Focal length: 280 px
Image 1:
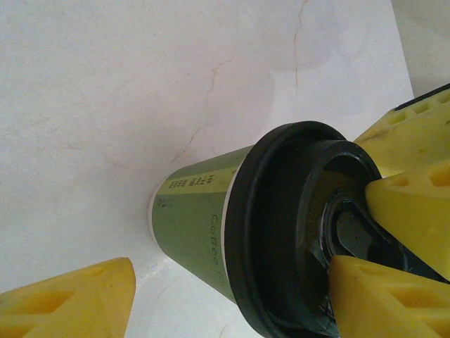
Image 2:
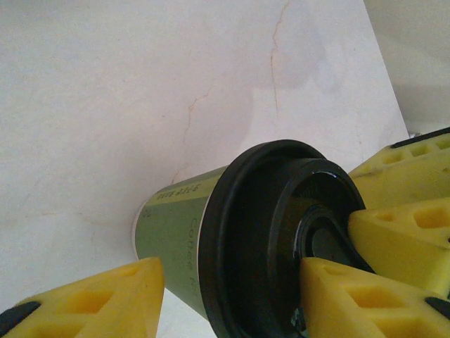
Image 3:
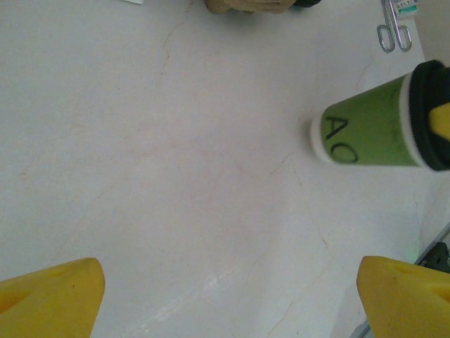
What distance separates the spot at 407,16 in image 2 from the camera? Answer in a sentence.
The spot at 407,16 in image 2 sits about 18.7 inches away.
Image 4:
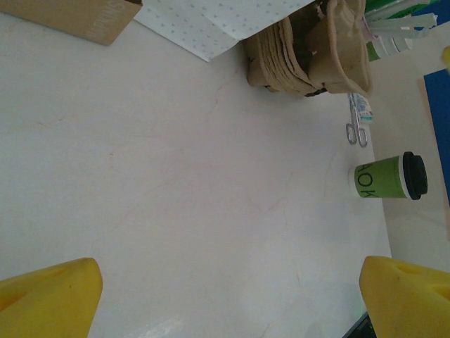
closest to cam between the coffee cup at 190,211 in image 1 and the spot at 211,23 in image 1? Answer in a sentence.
That's the coffee cup at 190,211 in image 1.
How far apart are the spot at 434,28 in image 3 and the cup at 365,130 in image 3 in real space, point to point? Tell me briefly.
Straight line: 20.6 inches.
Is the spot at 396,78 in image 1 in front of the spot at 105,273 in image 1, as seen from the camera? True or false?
False
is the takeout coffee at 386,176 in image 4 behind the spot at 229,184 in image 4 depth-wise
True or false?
True
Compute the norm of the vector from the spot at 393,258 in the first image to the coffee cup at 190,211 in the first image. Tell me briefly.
Estimated: 3.3 inches.
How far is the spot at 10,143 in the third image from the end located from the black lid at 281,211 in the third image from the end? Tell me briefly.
5.7 inches or so.
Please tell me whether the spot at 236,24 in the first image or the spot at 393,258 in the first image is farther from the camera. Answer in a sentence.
The spot at 236,24 in the first image is farther.
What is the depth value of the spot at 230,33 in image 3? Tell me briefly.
11.0 inches or so.
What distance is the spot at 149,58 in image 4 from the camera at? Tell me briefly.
Looks like 10.3 inches.
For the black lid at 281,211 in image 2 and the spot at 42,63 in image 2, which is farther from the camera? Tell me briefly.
Looks like the spot at 42,63 in image 2.
